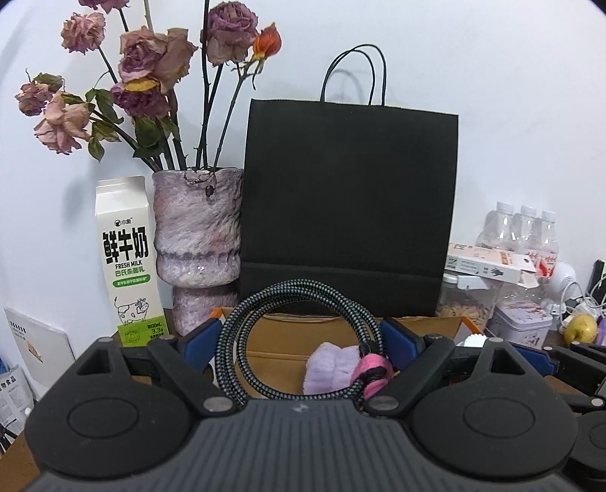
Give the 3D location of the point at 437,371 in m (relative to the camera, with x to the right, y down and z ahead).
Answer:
(0.041, 0.036, 0.073)

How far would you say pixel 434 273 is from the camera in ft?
1.04

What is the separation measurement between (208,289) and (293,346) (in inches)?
5.19

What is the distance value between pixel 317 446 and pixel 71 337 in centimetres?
81.7

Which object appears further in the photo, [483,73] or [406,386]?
[483,73]

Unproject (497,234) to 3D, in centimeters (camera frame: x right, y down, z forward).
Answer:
(32.6, -3.0, 39.0)

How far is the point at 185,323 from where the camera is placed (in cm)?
36.2

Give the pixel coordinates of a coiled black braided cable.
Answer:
(242, 333)

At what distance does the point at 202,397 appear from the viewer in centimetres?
6.1

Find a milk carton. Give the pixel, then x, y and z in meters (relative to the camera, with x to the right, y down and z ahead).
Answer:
[127, 261], at (-0.212, 0.011, 0.297)

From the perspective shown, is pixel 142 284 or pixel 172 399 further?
pixel 142 284

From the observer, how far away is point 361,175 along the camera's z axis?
301 mm

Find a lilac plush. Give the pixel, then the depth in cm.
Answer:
[330, 365], 26.6 cm

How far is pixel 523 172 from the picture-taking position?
0.38 metres

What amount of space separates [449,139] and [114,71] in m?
0.57

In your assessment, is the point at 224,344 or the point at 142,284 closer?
the point at 224,344

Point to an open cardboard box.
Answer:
(428,327)

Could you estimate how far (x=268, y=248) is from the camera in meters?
0.33

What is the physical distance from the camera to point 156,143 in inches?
11.70

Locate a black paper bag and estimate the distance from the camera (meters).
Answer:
(349, 212), 0.313 meters

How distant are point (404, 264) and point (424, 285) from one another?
39 millimetres

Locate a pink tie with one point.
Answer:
(372, 361)

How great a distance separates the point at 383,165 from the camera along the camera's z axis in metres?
0.29
